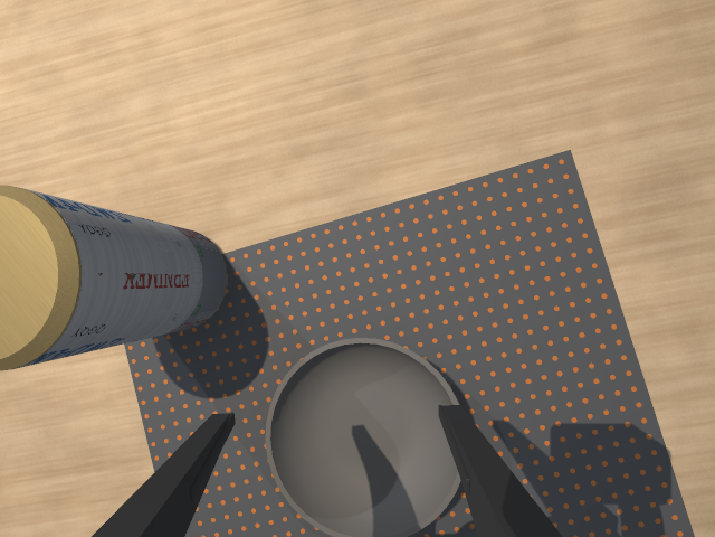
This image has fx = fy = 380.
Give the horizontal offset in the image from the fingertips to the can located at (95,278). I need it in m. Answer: Left 0.088 metres
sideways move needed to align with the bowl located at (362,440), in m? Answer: Right 0.010 metres
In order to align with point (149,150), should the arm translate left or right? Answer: Left
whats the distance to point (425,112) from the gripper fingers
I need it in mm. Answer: 191 millimetres
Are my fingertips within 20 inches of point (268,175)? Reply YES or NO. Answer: YES
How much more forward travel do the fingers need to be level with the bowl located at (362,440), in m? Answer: 0.090 metres
